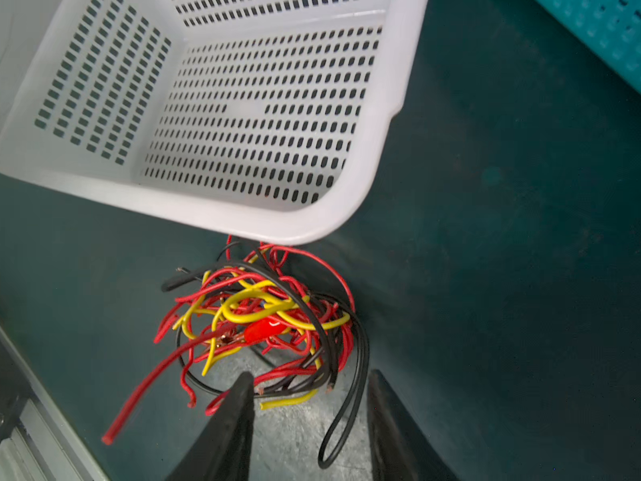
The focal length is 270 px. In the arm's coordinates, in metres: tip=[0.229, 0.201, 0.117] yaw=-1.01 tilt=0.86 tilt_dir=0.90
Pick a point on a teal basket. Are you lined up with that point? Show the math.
Teal basket: at (615, 35)
Where the gripper would land if lowered straight down: (360, 362)
Error right in the picture ≈ 0.172 m
Error up in the picture ≈ 0.179 m
Picture right, in the arm's axes = (cos(yaw), sin(yaw)) = (cos(-1.01), sin(-1.01)) = (0.532, -0.847)
Picture up, in the arm's axes = (-sin(yaw), cos(yaw)) = (0.847, 0.532)
Move = error right × picture right + error up × picture up = 0.172 × (0.532, -0.847) + 0.179 × (0.847, 0.532) = (0.243, -0.050) m
New position = tip + move = (0.229, 0.201) + (0.243, -0.050) = (0.472, 0.151) m
Length of the move = √(0.243² + (-0.050)²) = 0.248 m
Lined up (within 0.02 m)? 0.248 ≥ 0.02, so no
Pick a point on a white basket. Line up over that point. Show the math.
White basket: at (209, 114)
Where the gripper would land if lowered straight down: (360, 362)
Error right in the picture ≈ -0.156 m
Error up in the picture ≈ 0.237 m
Picture right, in the arm's axes = (cos(yaw), sin(yaw)) = (cos(-1.01), sin(-1.01)) = (0.532, -0.847)
Picture up, in the arm's axes = (-sin(yaw), cos(yaw)) = (0.847, 0.532)
Move = error right × picture right + error up × picture up = -0.156 × (0.532, -0.847) + 0.237 × (0.847, 0.532) = (0.118, 0.258) m
New position = tip + move = (0.229, 0.201) + (0.118, 0.258) = (0.347, 0.459) m
Length of the move = √(0.118² + 0.258²) = 0.284 m
Lined up before moving (within 0.02 m)? 0.284 ≥ 0.02, so no
